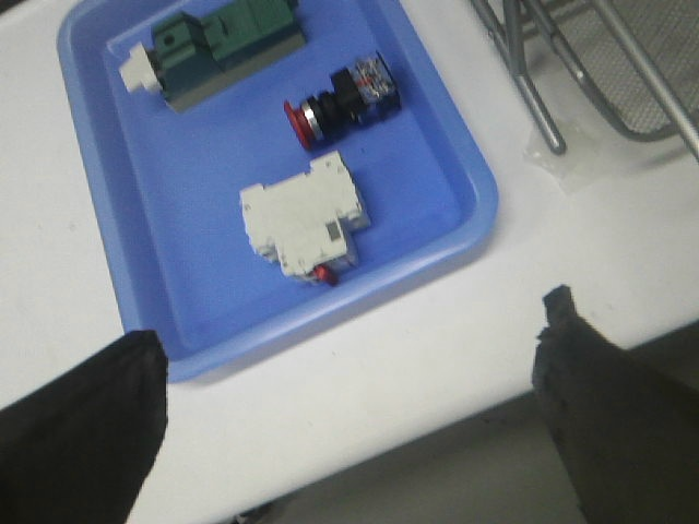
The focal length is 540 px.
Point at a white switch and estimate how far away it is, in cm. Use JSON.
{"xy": [300, 218], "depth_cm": 33.3}
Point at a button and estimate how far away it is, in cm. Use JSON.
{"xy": [341, 97], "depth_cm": 36.0}
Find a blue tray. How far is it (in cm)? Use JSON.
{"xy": [459, 164], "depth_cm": 33.3}
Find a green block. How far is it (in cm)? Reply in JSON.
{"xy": [224, 46], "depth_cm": 38.3}
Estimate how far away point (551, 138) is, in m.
0.344
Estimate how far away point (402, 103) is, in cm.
37.8
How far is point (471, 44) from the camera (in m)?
0.378
